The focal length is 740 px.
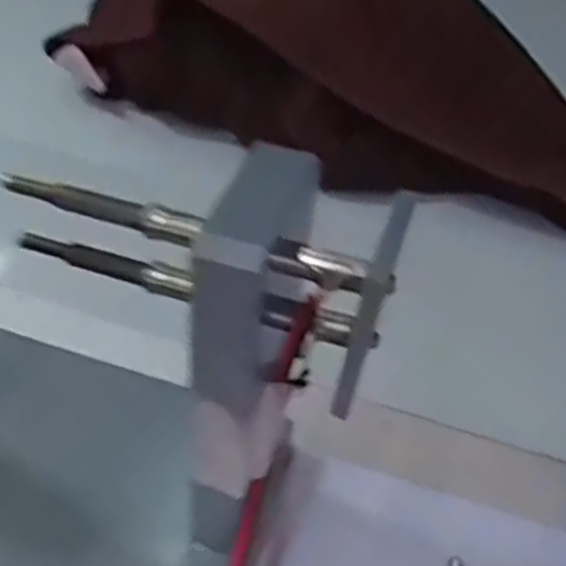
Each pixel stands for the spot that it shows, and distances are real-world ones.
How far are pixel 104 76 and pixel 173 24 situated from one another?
0.064 metres

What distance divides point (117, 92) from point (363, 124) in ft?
0.467

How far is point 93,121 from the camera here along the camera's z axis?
1.350ft

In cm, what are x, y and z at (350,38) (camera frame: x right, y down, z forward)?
(3.2, -11.7, 36.0)

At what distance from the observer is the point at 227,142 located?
383mm

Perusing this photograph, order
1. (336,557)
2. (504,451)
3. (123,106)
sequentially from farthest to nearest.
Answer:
(123,106)
(504,451)
(336,557)

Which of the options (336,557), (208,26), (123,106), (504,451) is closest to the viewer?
(336,557)

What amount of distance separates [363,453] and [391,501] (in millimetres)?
13

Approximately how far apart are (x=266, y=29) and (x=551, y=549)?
283 mm

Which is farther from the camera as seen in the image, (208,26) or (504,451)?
(208,26)

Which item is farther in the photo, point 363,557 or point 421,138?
point 421,138

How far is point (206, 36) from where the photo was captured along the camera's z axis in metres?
0.349

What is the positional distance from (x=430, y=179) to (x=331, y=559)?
0.234m

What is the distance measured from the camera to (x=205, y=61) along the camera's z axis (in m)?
0.359

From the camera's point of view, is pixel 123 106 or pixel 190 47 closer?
pixel 190 47

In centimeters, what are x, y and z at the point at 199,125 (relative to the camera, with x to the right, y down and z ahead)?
(-4.4, -8.2, 38.8)

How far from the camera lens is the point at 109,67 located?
1.303 ft

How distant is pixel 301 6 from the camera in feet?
1.205

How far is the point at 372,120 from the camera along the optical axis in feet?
1.144

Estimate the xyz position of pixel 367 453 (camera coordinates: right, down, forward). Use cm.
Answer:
(2.0, 4.0, 17.2)

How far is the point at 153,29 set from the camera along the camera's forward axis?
0.368m

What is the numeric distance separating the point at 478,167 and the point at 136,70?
182 millimetres

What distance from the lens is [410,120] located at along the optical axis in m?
0.358
